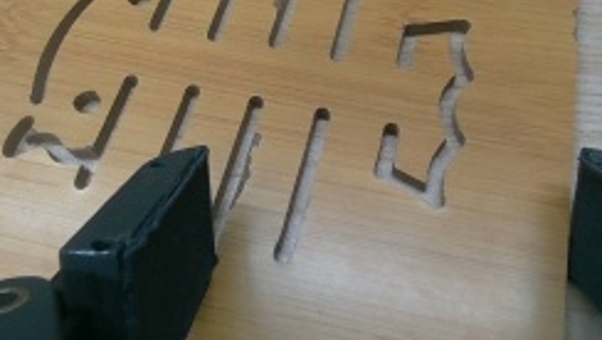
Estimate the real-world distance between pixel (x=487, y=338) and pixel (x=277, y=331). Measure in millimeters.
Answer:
38 millimeters.
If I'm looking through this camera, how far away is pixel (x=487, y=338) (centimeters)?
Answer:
9.6 centimeters.
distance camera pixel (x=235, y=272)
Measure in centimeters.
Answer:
10.6 centimeters.
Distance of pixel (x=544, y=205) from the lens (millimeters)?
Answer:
104 millimeters.
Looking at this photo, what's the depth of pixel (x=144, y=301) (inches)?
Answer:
2.7 inches.
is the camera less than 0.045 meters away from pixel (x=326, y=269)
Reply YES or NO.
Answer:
NO.
